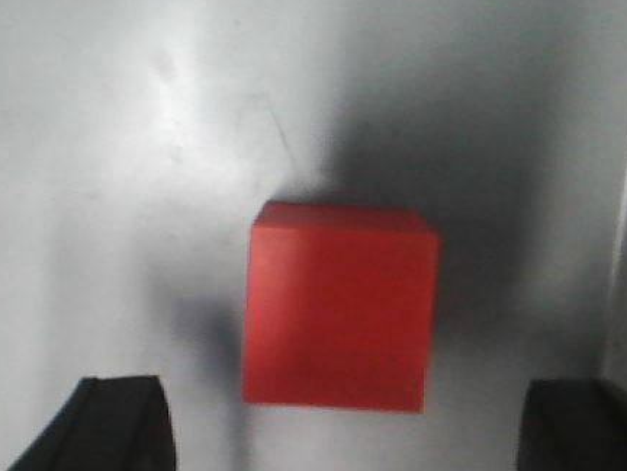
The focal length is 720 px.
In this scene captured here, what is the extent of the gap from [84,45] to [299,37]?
4.8 cm

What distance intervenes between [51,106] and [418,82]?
8.3 cm

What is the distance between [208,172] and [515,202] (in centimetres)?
7.2

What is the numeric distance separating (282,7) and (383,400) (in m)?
0.09

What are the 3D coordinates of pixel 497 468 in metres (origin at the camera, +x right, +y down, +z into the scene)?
(0.046, 0.058, 0.179)

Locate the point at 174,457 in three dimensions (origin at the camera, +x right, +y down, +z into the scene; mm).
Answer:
(-22, 36, 119)

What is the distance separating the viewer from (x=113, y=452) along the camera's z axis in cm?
9.3

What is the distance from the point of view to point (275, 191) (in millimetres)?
168

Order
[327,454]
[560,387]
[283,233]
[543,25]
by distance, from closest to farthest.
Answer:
1. [560,387]
2. [283,233]
3. [543,25]
4. [327,454]

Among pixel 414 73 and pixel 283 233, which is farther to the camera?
pixel 414 73

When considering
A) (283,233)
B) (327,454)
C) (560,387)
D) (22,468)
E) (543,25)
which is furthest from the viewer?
(327,454)

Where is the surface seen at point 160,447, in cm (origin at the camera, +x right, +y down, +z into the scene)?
(-2.3, 3.2, 10.9)

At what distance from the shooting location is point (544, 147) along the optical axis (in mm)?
164

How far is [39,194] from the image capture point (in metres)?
0.17

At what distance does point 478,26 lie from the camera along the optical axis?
0.16 metres

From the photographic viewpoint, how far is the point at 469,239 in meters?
0.17

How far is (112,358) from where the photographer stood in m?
0.18

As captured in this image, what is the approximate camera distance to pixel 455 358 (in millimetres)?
174

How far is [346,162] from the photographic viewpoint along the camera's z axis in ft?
0.55

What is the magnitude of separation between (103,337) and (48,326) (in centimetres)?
1.3

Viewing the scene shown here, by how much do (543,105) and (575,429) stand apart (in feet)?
0.28

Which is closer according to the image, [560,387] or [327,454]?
[560,387]

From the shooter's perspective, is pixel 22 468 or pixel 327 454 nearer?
pixel 22 468
